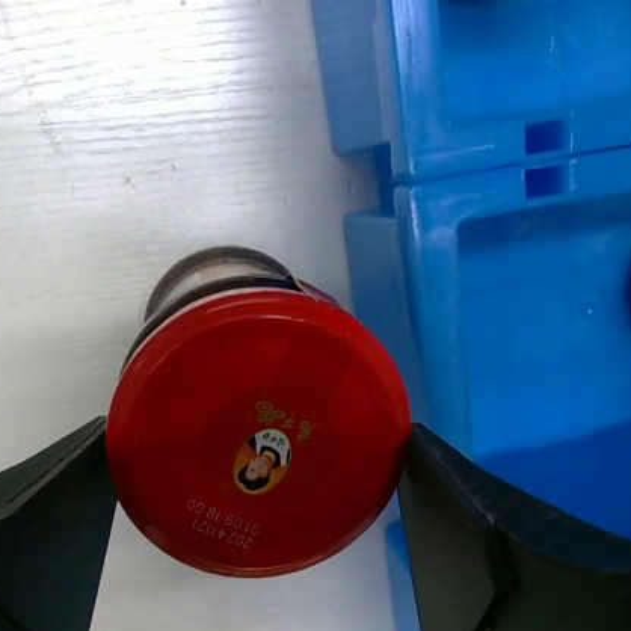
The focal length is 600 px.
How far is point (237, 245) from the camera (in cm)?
24.7
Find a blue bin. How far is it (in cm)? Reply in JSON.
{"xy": [461, 86], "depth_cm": 24.2}
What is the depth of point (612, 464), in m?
0.271
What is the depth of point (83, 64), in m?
0.220
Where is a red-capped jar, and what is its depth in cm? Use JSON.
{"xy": [258, 423], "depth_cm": 12.5}
